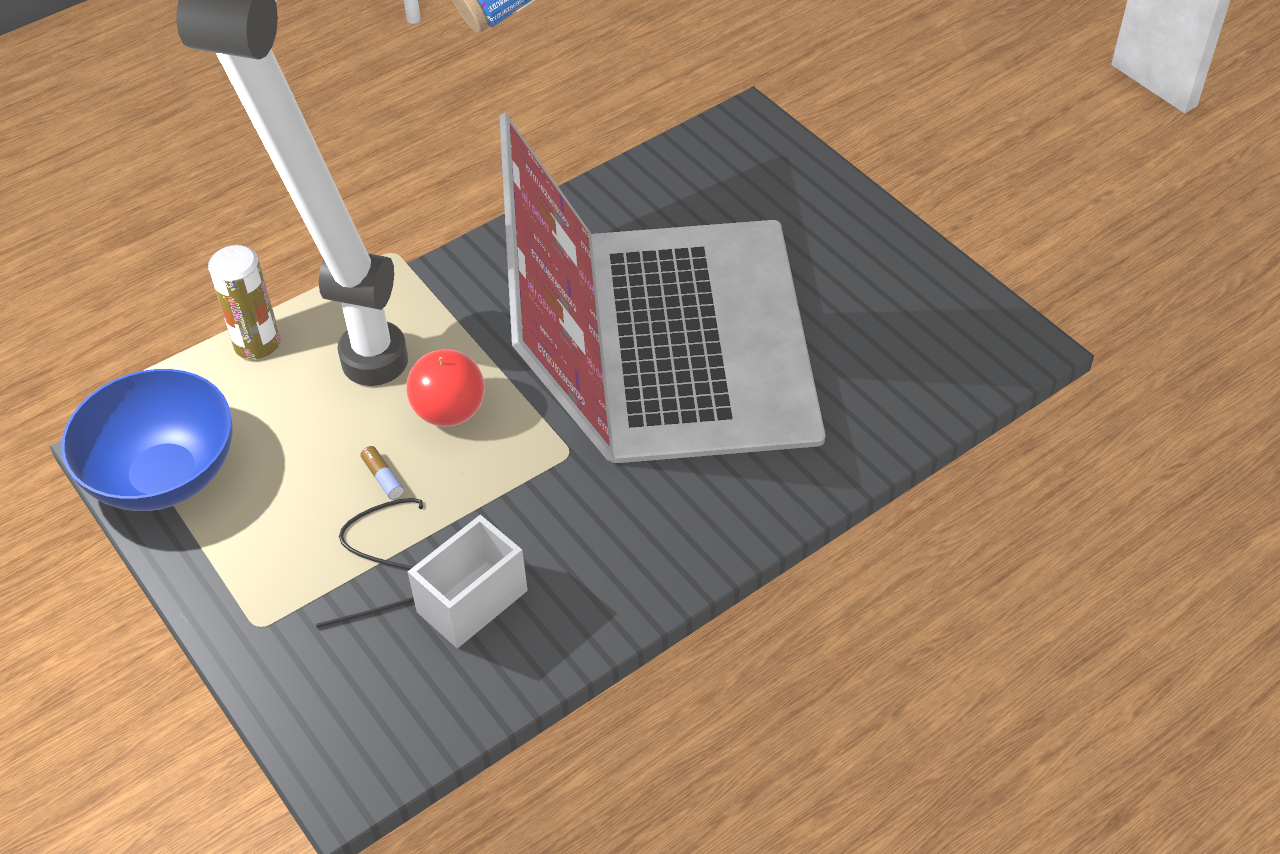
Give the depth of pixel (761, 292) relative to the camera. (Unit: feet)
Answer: It's about 6.1 feet away.
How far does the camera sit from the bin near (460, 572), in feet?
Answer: Its depth is about 5.3 feet.
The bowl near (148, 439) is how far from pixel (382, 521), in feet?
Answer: approx 0.9 feet
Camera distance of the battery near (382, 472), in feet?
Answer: That's 5.5 feet.
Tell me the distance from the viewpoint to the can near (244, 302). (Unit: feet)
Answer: It's 5.7 feet away.
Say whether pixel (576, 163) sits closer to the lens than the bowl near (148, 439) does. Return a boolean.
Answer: false
